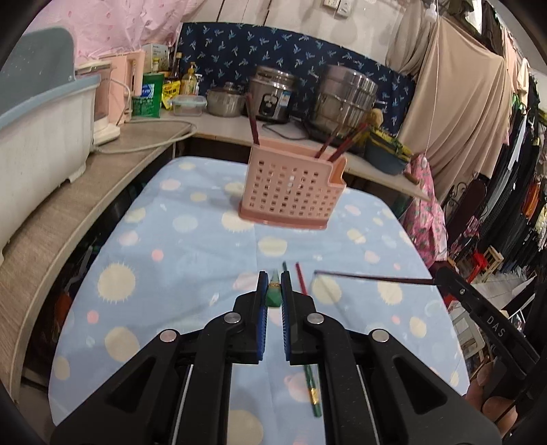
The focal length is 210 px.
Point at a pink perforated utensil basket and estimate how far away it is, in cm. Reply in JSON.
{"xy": [293, 189], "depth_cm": 36.7}
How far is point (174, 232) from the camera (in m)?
0.329
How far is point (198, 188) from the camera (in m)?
0.440
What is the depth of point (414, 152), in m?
1.081
